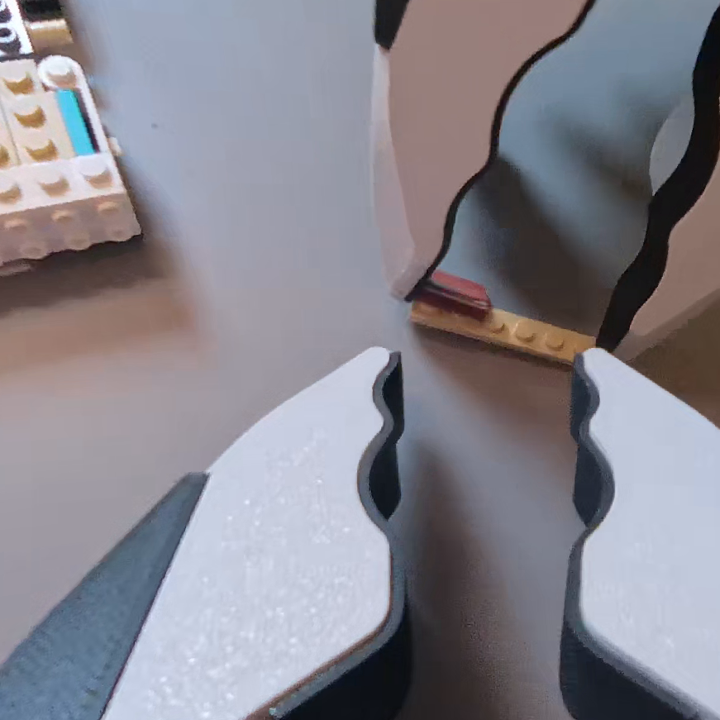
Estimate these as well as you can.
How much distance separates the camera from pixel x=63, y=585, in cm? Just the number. 13.8
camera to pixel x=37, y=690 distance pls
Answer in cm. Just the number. 7.1
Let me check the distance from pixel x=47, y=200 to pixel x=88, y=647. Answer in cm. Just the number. 9.7
